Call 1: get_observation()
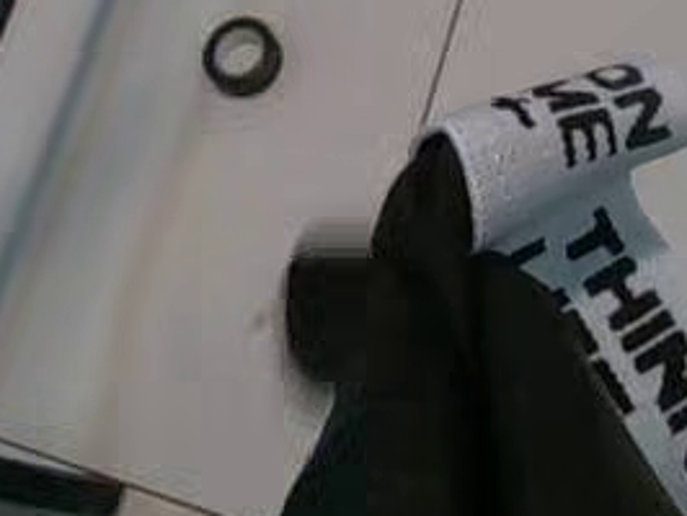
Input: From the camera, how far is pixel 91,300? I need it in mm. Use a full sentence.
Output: Pixel 91,300 appears at a camera distance of 786 millimetres.
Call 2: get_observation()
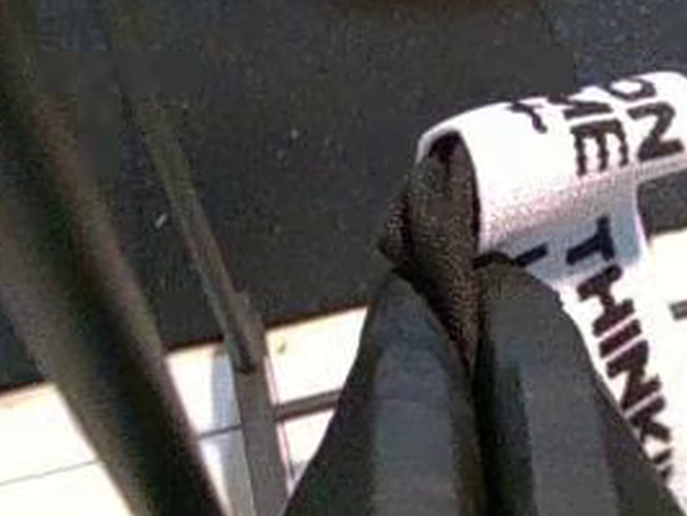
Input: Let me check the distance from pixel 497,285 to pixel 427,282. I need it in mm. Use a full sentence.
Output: The distance from pixel 497,285 to pixel 427,282 is 7 millimetres.
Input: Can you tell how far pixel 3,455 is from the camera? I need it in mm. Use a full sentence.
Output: By my estimate, pixel 3,455 is 861 millimetres from the camera.
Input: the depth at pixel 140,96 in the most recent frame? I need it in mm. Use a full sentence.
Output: By my estimate, pixel 140,96 in the most recent frame is 545 millimetres from the camera.
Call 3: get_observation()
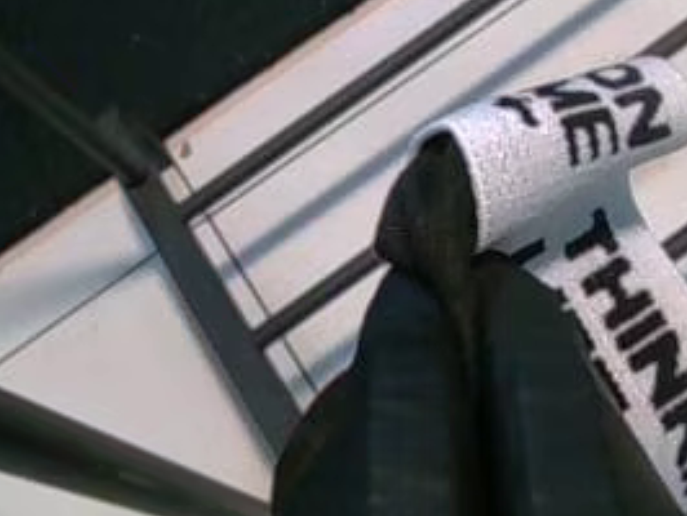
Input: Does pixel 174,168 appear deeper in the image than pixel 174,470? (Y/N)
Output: Y
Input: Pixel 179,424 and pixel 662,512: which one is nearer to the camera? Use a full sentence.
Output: Pixel 179,424 and pixel 662,512 differ in depth, and the closer of them is pixel 662,512.
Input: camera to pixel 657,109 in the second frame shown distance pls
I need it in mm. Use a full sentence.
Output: The range from the camera to pixel 657,109 in the second frame shown is 121 millimetres.
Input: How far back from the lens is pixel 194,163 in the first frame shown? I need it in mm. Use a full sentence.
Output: Pixel 194,163 in the first frame shown lies at roughly 794 millimetres from the camera.
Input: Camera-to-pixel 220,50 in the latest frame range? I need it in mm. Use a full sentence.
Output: Relative to the camera, pixel 220,50 in the latest frame sits at a depth of 844 millimetres.
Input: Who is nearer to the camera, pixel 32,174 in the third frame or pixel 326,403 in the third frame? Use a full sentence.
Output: Comparing how far pixel 32,174 in the third frame and pixel 326,403 in the third frame are from the camera, the nearer is pixel 326,403 in the third frame.
